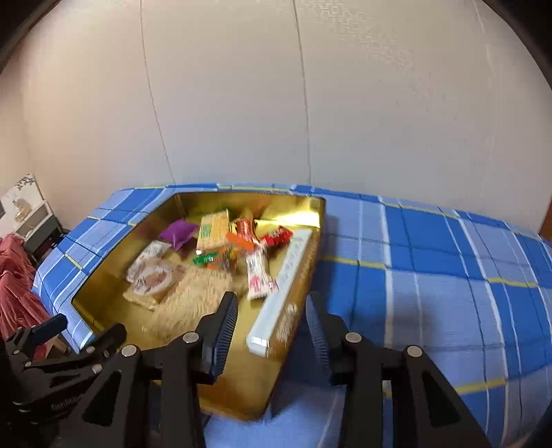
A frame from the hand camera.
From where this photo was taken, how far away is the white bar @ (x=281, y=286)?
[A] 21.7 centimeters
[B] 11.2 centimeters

A

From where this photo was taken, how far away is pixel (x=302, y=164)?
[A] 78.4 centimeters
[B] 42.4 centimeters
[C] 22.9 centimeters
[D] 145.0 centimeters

B

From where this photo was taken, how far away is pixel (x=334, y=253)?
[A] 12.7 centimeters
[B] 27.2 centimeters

B

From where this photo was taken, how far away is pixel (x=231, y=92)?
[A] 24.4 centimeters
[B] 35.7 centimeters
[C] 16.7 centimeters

B

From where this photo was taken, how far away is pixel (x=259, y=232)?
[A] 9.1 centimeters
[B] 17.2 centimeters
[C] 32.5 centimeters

C

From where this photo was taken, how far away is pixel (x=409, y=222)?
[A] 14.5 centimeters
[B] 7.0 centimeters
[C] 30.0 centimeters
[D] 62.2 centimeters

C

